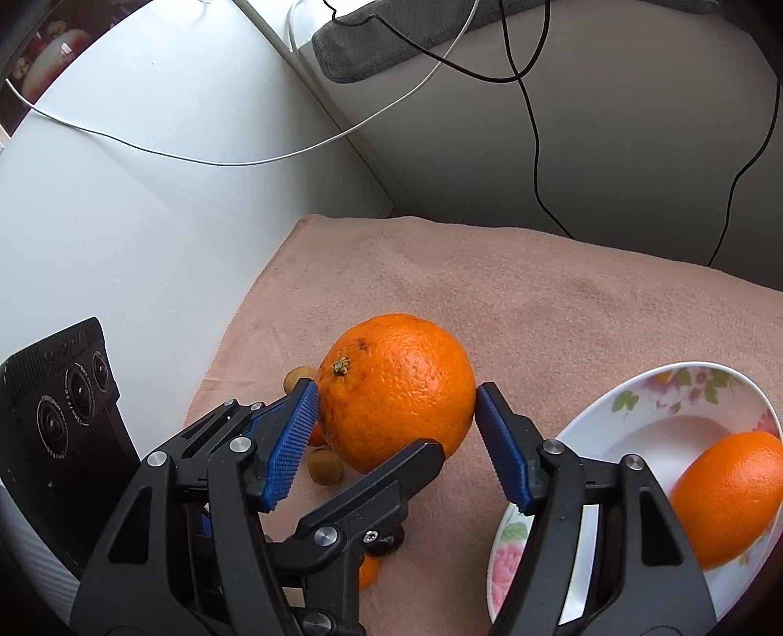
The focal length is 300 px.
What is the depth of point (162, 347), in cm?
26.0
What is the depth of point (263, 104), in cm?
28.4
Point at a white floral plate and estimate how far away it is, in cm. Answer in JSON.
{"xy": [637, 420], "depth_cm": 10.3}
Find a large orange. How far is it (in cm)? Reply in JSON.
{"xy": [395, 380], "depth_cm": 10.2}
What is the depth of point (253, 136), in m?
0.291
